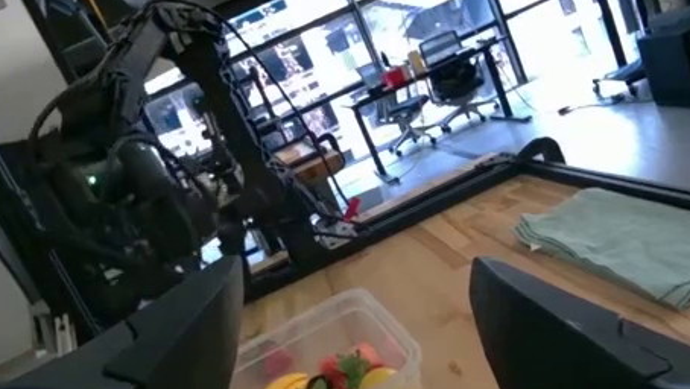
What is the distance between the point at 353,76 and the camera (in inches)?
167.96

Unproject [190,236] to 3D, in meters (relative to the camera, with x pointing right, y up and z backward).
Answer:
(-0.150, -0.041, -0.475)

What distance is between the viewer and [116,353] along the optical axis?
62mm

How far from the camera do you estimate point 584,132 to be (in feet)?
11.48

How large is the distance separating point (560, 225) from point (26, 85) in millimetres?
3950

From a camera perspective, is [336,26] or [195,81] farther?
[336,26]

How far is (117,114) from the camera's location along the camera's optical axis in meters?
0.45

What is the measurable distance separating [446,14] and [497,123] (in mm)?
1055

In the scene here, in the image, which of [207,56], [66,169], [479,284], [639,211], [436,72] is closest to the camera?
[479,284]

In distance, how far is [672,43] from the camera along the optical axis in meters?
3.06

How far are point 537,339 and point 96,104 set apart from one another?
45.9cm

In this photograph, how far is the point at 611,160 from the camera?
2.85 meters

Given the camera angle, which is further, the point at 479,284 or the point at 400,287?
the point at 400,287

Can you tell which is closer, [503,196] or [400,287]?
[400,287]

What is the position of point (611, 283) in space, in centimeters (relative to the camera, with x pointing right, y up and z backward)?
(23.5, -7.9, -44.4)

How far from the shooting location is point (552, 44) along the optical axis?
14.203 feet

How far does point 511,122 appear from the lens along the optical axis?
398.1 cm

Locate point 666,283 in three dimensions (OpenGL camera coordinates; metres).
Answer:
(0.255, -0.071, -0.399)

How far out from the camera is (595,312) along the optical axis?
80mm

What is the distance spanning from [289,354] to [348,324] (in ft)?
0.21

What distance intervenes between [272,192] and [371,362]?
1.163 feet

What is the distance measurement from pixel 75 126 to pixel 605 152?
122.92 inches

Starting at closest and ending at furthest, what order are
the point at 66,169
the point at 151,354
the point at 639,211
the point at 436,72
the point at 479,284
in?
the point at 151,354
the point at 479,284
the point at 66,169
the point at 639,211
the point at 436,72
